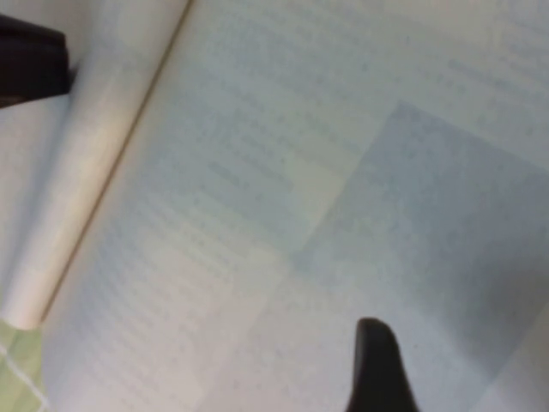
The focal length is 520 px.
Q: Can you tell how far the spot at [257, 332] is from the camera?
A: About 18.2 cm.
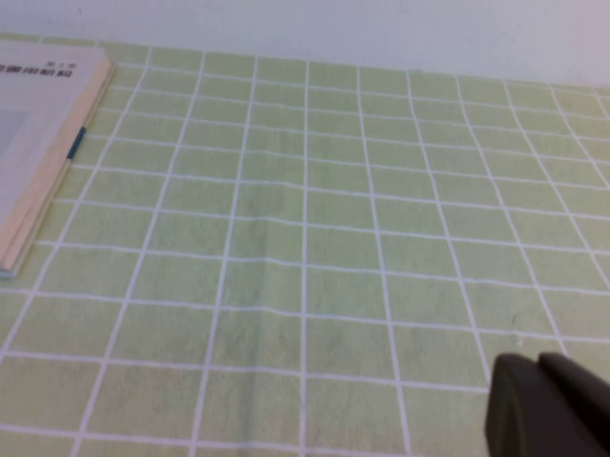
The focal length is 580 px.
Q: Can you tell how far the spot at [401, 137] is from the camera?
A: About 49.0 cm.
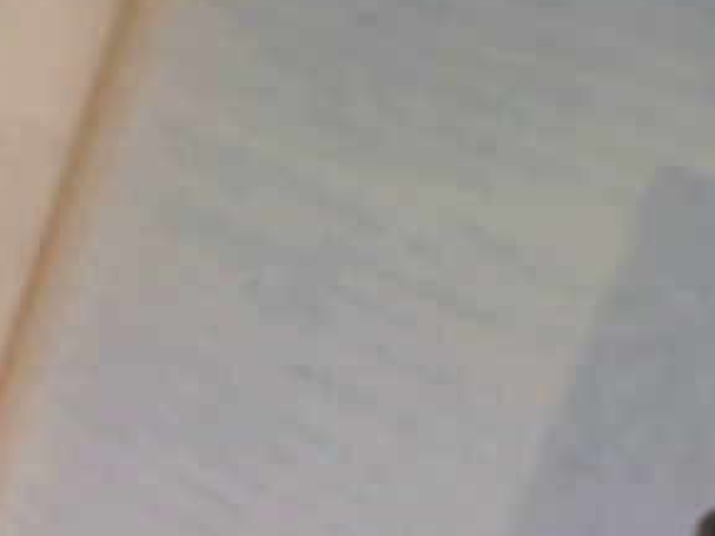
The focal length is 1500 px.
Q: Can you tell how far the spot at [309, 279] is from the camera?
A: About 21.5 cm.
